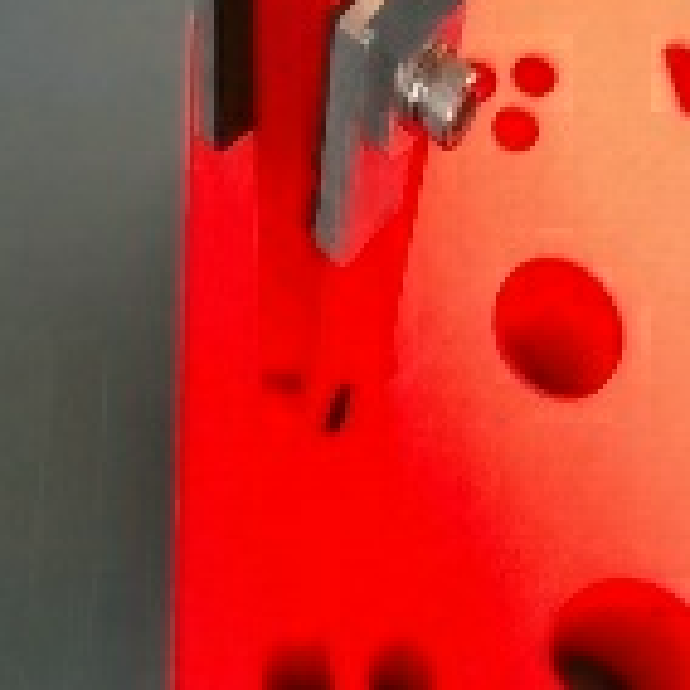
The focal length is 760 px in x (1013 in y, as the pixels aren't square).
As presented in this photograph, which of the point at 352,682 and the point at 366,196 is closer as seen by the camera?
the point at 366,196

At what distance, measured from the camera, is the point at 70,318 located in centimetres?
27.6

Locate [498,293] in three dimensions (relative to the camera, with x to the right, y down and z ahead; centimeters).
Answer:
(4.4, -1.1, 22.9)

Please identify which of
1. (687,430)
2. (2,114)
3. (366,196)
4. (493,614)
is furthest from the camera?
(2,114)

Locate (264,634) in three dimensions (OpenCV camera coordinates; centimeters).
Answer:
(-2.0, 5.3, 18.6)

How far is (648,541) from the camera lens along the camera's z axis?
0.200 metres

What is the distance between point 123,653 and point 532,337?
0.147 meters

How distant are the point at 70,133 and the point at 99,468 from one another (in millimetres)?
121

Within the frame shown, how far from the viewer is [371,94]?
116mm

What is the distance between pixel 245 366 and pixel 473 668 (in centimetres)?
8.4

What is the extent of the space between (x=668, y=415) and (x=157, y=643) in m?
0.154

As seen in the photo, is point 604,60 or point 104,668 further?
point 604,60

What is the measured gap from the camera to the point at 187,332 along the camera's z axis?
0.722 ft

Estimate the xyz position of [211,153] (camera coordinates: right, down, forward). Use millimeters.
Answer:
(-44, -48, 247)

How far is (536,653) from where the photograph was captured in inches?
7.39

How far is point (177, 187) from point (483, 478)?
0.160 metres

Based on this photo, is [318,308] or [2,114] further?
[2,114]

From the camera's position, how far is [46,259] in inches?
11.27

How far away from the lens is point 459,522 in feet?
0.655

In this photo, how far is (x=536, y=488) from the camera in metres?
0.204

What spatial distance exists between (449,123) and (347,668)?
0.357 ft

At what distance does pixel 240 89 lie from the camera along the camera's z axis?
0.462 feet

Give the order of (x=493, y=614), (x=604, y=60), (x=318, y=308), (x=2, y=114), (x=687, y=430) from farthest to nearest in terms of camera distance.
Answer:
(x=2, y=114), (x=604, y=60), (x=687, y=430), (x=493, y=614), (x=318, y=308)
